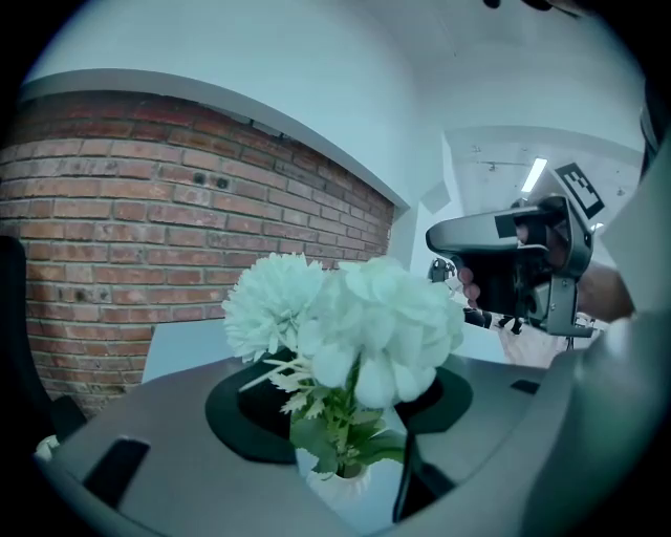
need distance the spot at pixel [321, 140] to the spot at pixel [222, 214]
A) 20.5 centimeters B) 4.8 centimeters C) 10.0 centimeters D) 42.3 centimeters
D

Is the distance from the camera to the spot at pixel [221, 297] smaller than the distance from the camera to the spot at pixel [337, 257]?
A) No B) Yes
B

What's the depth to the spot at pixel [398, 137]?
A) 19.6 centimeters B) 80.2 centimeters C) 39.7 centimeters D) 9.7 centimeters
B

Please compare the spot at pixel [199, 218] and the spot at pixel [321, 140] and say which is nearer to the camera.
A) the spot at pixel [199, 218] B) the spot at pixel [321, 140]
A

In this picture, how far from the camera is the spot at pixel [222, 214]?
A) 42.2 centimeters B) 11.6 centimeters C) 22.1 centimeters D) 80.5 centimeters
A

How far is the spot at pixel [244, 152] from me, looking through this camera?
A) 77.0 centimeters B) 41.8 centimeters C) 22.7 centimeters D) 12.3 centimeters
B

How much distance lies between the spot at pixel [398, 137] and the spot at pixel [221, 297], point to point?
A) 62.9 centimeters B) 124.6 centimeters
B

